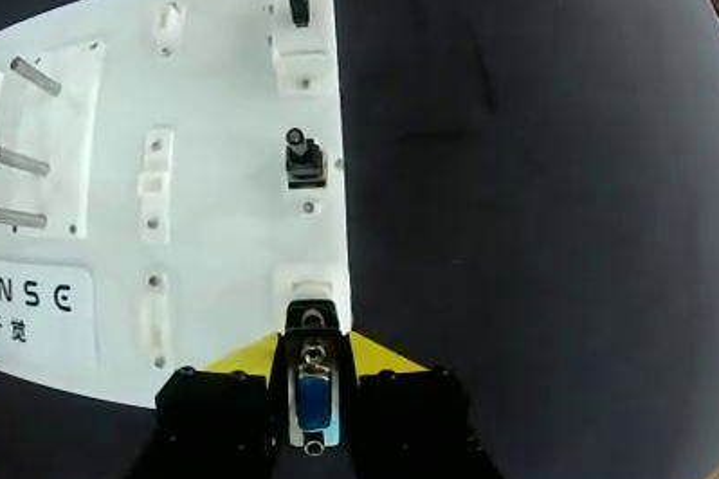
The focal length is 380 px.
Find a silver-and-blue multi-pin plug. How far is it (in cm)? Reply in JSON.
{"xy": [312, 402], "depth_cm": 9.2}
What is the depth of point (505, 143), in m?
0.193
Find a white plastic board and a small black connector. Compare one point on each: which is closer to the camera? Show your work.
White plastic board: at (227, 51), depth ≈ 19.0 cm
Small black connector: at (301, 159), depth ≈ 15.4 cm
Compare the depths: 15.4 < 19.0
Closer: small black connector
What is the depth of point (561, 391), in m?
0.175
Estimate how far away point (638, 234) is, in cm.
18.7
